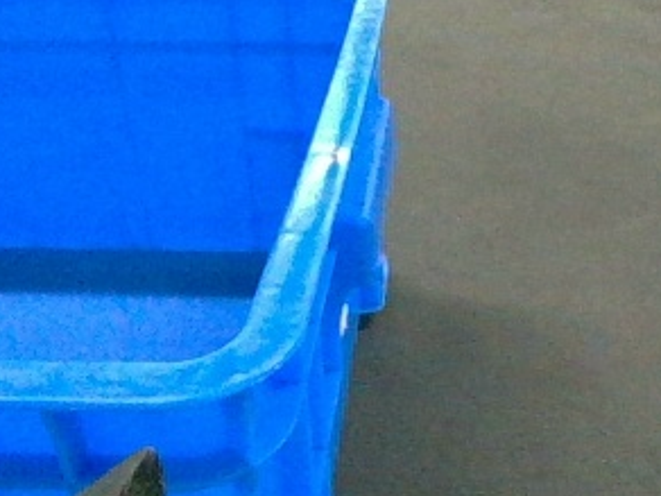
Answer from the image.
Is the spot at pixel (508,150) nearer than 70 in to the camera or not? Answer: yes
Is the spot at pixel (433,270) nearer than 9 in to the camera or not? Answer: no
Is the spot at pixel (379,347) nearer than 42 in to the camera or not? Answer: yes
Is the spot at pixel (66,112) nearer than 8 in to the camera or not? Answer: no
